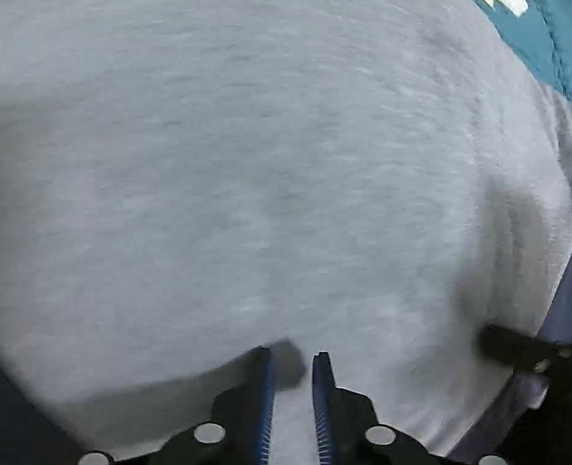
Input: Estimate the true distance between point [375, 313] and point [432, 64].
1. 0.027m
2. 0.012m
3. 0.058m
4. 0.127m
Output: 4
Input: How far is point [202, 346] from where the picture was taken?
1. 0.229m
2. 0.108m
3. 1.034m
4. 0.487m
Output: 2
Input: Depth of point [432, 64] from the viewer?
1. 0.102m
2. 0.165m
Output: 2
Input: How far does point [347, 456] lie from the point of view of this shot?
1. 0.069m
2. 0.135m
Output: 1
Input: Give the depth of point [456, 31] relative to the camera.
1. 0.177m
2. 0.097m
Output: 1
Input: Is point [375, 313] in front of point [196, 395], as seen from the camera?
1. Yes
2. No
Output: 2
